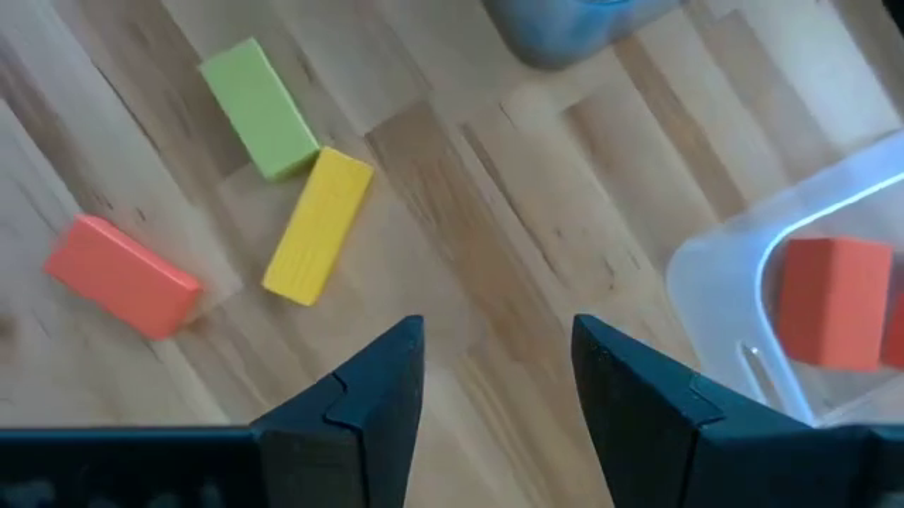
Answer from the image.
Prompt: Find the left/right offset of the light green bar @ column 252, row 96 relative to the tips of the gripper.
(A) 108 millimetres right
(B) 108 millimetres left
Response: (B)

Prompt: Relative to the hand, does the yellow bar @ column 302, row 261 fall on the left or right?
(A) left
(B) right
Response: (A)

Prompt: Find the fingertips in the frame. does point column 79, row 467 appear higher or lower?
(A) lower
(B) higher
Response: (A)

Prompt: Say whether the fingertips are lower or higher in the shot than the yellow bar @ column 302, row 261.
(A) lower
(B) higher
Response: (A)

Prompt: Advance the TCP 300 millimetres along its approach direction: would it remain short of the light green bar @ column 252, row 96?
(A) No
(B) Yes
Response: (A)

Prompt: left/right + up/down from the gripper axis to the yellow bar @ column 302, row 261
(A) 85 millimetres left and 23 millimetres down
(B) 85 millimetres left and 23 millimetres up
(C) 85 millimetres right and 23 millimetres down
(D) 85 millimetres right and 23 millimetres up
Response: (A)

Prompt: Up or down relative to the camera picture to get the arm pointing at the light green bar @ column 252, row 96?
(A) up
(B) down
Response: (A)

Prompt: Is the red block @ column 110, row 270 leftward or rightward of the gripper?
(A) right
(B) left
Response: (B)

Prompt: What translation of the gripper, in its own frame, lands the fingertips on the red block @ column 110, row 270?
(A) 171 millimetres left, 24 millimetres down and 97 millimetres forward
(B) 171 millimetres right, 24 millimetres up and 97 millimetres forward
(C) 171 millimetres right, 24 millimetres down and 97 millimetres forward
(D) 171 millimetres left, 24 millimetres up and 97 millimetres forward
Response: (A)

